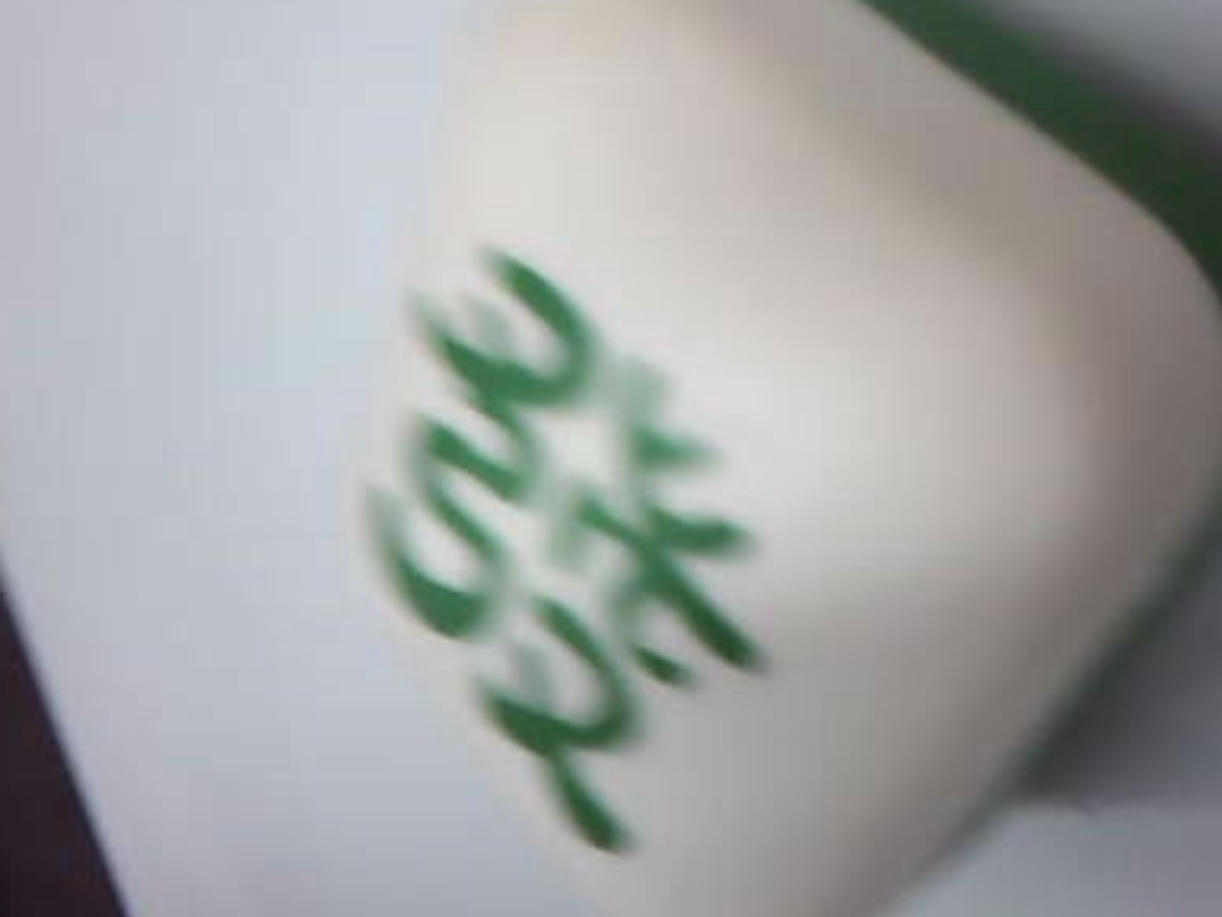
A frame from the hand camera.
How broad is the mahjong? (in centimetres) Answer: 8.1cm.
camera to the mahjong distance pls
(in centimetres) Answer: 11.9cm.
